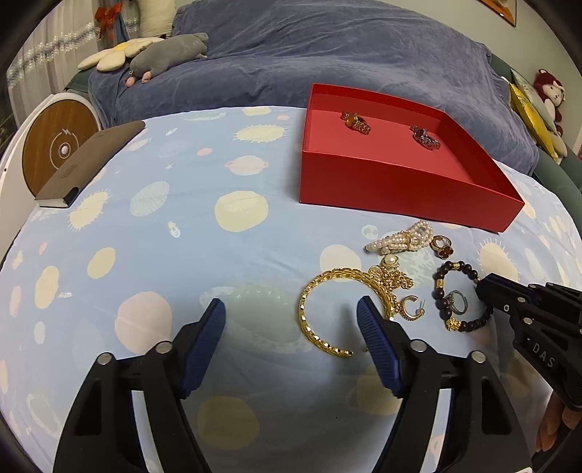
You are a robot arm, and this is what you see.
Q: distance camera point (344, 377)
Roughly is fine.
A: about 11 centimeters
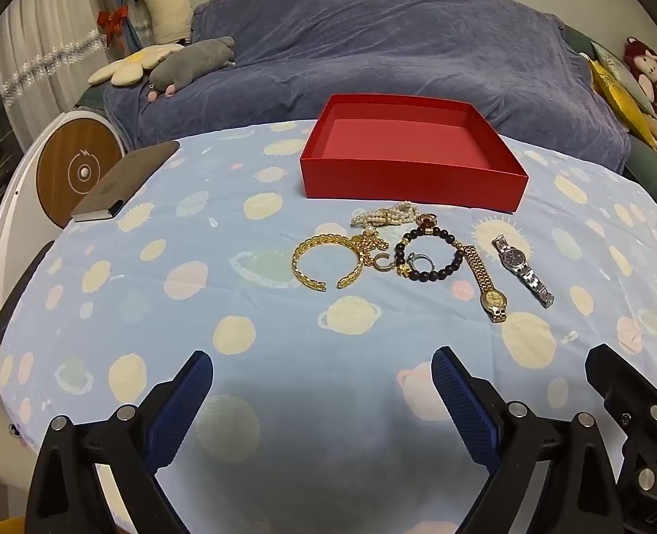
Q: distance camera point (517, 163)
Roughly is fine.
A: about 24 centimeters
